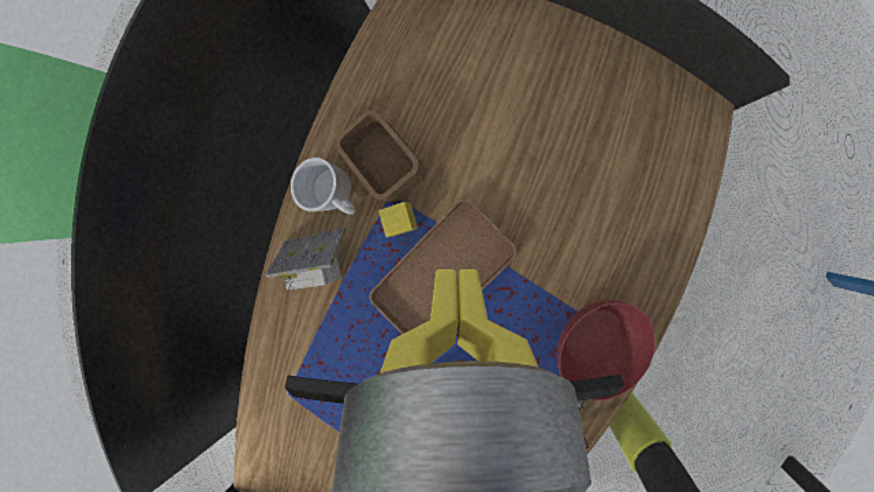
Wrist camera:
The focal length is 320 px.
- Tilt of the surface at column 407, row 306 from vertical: 90°
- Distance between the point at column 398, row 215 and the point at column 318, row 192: 0.149 m
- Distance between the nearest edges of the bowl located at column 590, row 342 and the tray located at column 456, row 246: 0.113 m
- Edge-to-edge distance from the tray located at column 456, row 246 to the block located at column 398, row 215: 0.016 m
